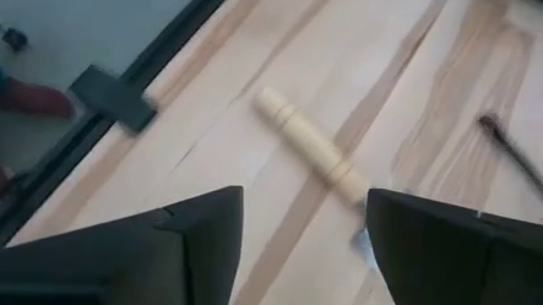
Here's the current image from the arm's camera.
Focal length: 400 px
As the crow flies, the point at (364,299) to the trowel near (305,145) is 98 millimetres.
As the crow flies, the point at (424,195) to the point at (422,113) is 58 millimetres.
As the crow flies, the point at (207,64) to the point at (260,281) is 151 millimetres.
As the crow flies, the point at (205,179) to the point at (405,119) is 140 millimetres.
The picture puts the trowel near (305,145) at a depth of 259 millimetres.
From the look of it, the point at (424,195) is 253 millimetres from the camera.
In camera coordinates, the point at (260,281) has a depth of 232 millimetres.
